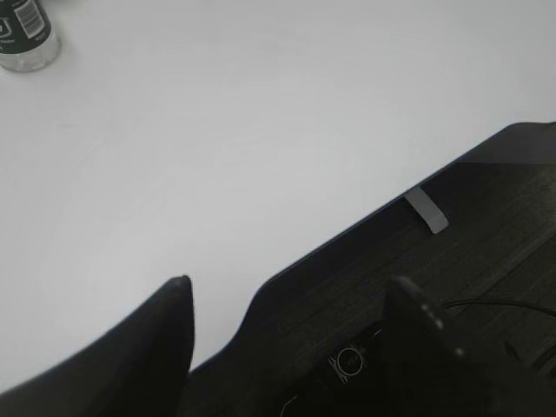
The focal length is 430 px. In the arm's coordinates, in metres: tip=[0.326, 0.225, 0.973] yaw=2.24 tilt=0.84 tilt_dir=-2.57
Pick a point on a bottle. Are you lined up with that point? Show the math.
Bottle: at (29, 43)
Going straight down, the gripper lands at: (231, 397)
Offset right in the image: about -0.201 m
Offset up in the image: about 0.257 m
Image right, in the arm's axes = (cos(yaw), sin(yaw)) = (cos(2.24), sin(2.24)) = (-0.620, 0.784)
Image up, in the arm's axes = (-sin(yaw), cos(yaw)) = (-0.784, -0.620)
Move = offset right * image right + offset up * image up = -0.201 * (-0.620, 0.784) + 0.257 * (-0.784, -0.620) = (-0.077, -0.317) m
New position = tip + move = (0.326, 0.225) + (-0.077, -0.317) = (0.249, -0.092) m
Length of the move = sqrt((-0.077)^2 + (-0.317)^2) = 0.326 m
Lined up (within 0.02 m)? 0.326 >= 0.02, so no
